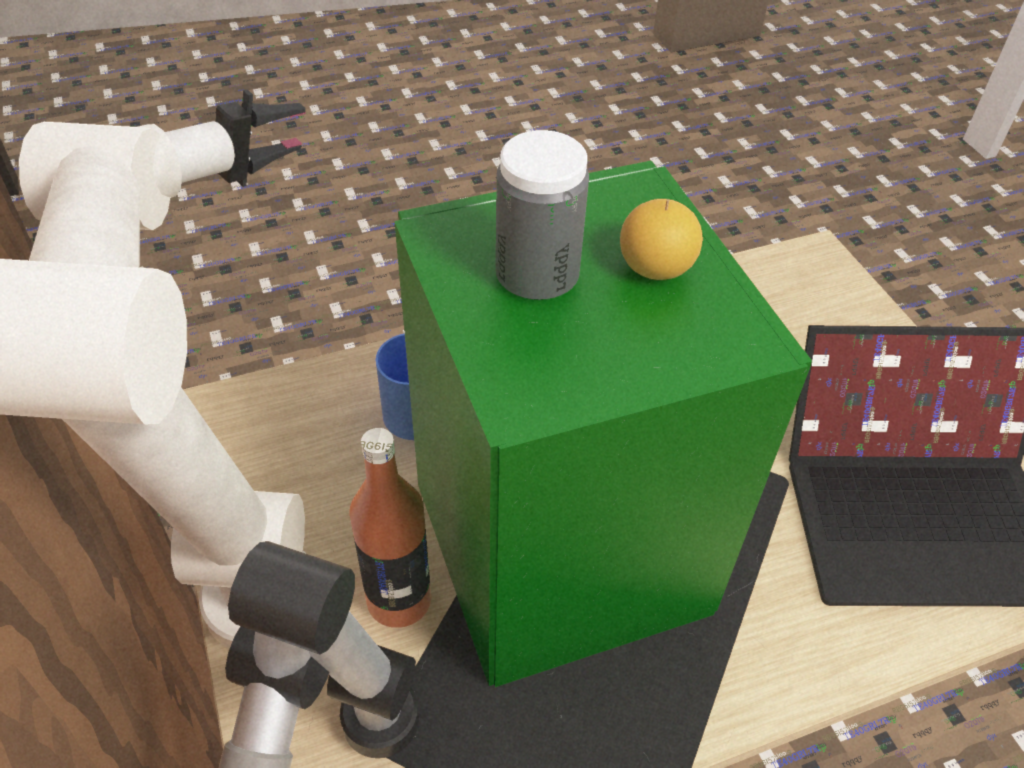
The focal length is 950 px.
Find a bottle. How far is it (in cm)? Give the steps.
Location: (390, 537)
Edges: (353, 531), (424, 524)
Size in pixels = √((424 - 353)² + (531 - 524)²) = 71 px
Real size ≈ 7.1 cm
Distance from the camera = focal length × real size / size in pixels = 950 × 7.1 / 71 = 95.0 cm
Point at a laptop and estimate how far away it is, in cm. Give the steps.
Location: (913, 465)
Edges: (906, 326), (906, 605)
Size in pixels = 605 - 326 = 279 px
Real size ≈ 33.8 cm
Distance from the camera = focal length × real size / size in pixels = 950 × 33.8 / 279 = 115.1 cm
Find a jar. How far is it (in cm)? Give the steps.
Location: (540, 213)
Edges: (541, 298), (543, 131)
Size in pixels = √((543 - 541)² + (298 - 131)²) = 167 px
Real size ≈ 14.0 cm
Distance from the camera = focal length × real size / size in pixels = 950 × 14.0 / 167 = 79.6 cm
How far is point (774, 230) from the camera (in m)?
3.05
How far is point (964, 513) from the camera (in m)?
1.20
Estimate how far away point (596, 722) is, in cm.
102.5
